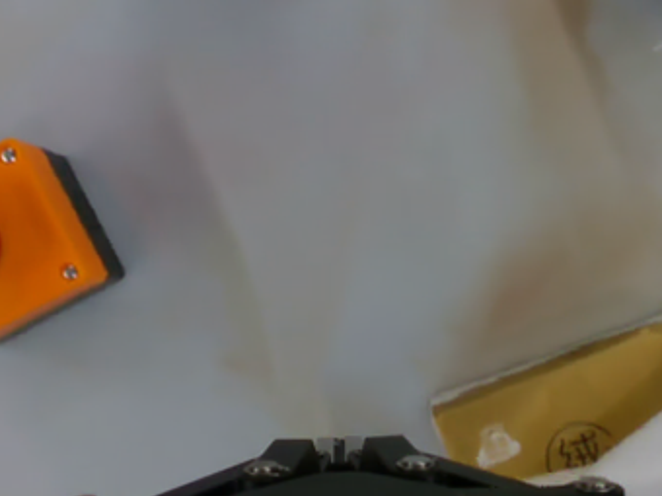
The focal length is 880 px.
lens-to-pixel (386, 288) distance: 448 mm.
spatial distance pixel (386, 288) to pixel (653, 279): 134 mm.
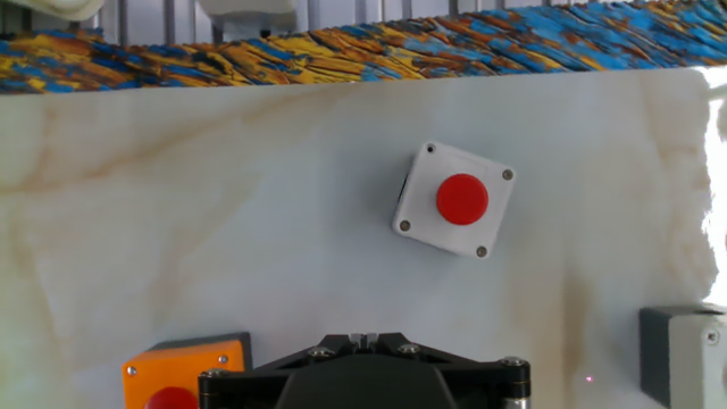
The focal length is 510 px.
lens-to-pixel (381, 330) distance: 434 mm.
spatial distance pixel (234, 175) to pixel (551, 252): 277 mm.
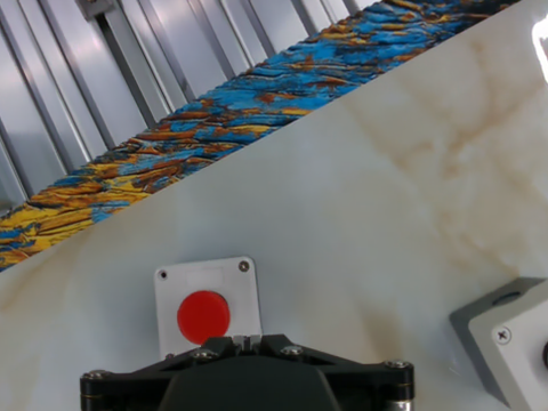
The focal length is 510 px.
lens-to-pixel (339, 264) distance: 436 mm.
spatial distance pixel (121, 238) to pixel (409, 169): 251 mm.
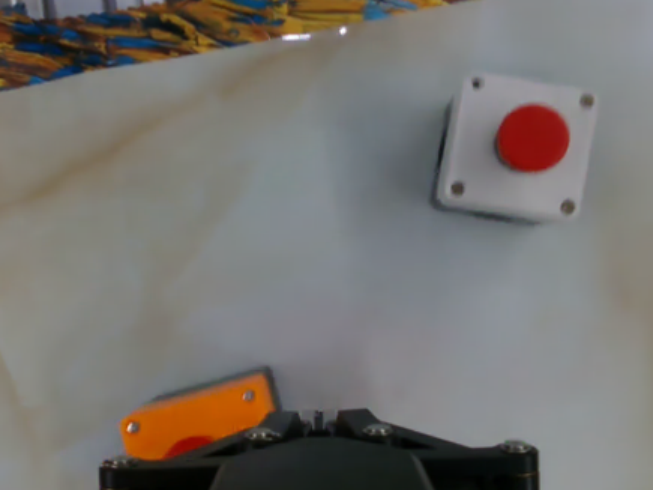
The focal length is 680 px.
lens-to-pixel (418, 44) distance: 434 mm.
spatial distance pixel (610, 362) to pixel (66, 369): 343 mm.
